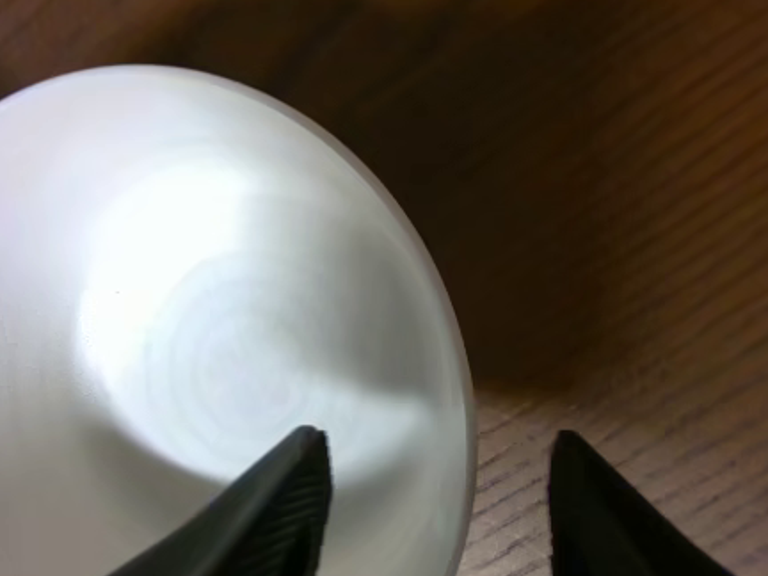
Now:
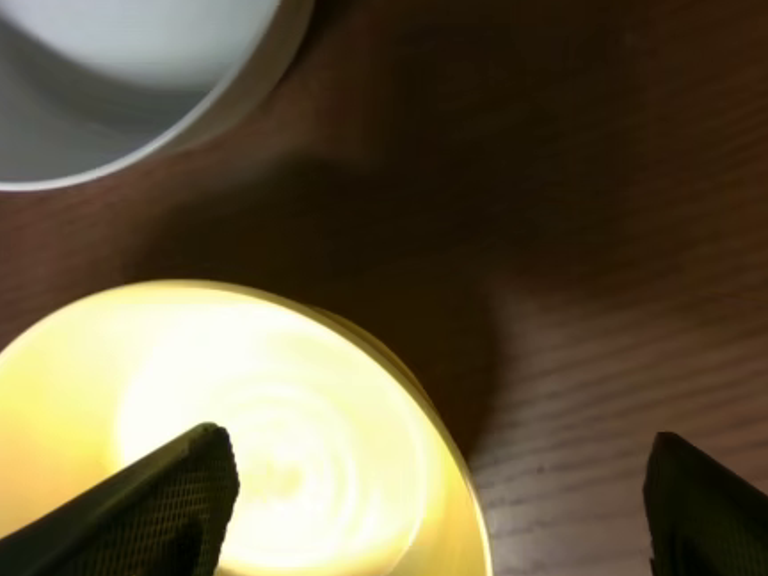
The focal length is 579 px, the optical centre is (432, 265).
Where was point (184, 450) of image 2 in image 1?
on the gripper
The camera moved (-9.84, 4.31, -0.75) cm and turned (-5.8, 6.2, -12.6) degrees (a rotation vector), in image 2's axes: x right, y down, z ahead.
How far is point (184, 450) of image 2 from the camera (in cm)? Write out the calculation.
In image 1: it moves with the camera, so can't triangulate
Estimated depth ≈ 8.1 cm
